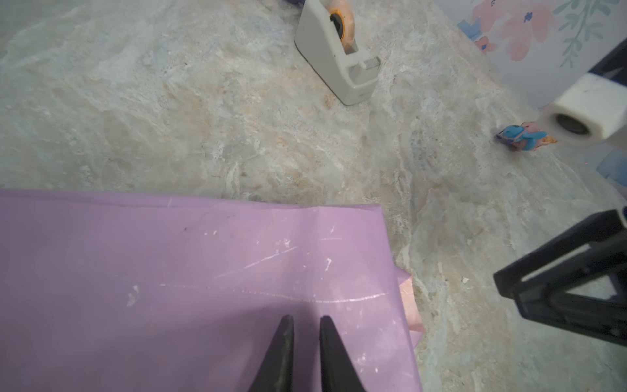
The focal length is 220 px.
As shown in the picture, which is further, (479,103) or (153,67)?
(479,103)

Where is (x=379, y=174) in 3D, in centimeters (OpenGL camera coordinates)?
(8.2, 2.8, -25.1)

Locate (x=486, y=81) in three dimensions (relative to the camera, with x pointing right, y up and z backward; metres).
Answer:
(0.319, 0.200, -0.392)

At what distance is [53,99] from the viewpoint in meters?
0.189

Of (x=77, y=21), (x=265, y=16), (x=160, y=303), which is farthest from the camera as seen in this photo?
(x=265, y=16)

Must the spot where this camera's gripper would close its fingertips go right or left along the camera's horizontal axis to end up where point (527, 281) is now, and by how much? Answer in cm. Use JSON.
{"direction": "right", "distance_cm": 12.2}

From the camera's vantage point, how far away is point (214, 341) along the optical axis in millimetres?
90

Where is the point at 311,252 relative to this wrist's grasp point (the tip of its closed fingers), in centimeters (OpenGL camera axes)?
(0.2, 2.6, -1.7)

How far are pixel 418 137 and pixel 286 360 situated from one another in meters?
0.298

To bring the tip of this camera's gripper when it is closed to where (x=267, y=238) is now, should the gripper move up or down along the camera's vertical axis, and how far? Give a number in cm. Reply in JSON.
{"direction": "up", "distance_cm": 3.3}

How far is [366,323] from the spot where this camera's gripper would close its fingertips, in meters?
0.028

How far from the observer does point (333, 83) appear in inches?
10.71

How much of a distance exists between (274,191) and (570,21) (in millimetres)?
572

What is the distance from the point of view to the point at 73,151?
178 mm

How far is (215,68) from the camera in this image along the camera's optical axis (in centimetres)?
24.6

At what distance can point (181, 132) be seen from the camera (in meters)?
0.207

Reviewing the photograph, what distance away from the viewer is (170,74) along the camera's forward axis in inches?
8.98

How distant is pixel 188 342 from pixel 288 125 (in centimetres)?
20.5

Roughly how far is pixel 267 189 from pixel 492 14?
0.578 meters

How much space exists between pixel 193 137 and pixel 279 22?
0.209 meters

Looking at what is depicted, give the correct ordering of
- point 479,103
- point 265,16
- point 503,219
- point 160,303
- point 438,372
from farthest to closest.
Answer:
1. point 479,103
2. point 265,16
3. point 503,219
4. point 438,372
5. point 160,303

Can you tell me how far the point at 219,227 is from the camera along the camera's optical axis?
109mm

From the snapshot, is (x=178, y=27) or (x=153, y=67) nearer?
(x=153, y=67)

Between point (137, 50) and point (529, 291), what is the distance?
1.215ft

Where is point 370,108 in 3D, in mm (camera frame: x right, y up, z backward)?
(82, 113, -288)

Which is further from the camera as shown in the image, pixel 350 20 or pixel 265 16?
pixel 265 16

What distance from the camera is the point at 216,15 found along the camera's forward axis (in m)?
0.277
